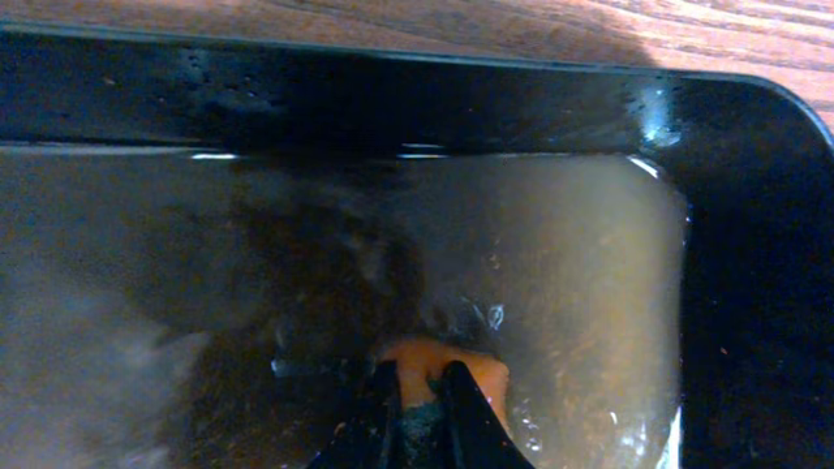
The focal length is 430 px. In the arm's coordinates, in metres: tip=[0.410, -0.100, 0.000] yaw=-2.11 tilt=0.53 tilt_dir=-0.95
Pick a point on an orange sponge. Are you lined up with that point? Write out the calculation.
Orange sponge: pixel (437, 365)
Where the gripper would land: (416, 385)
Error right in the image ≈ 0.004 m
Error up in the image ≈ 0.005 m
Image right, in the arm's axes = (cos(yaw), sin(yaw)) = (cos(-2.11), sin(-2.11)) = (-0.513, -0.858)
Image up, in the arm's axes = (-sin(yaw), cos(yaw)) = (0.858, -0.513)
Move = error right · image right + error up · image up = 0.004 · (-0.513, -0.858) + 0.005 · (0.858, -0.513) = (0.002, -0.006) m
New position = tip + move = (0.410, -0.100) + (0.002, -0.006) = (0.412, -0.106) m
Length of the move = √(0.002² + (-0.006)²) = 0.006 m
Lined up (within 0.02 m)? 0.006 < 0.02, so yes
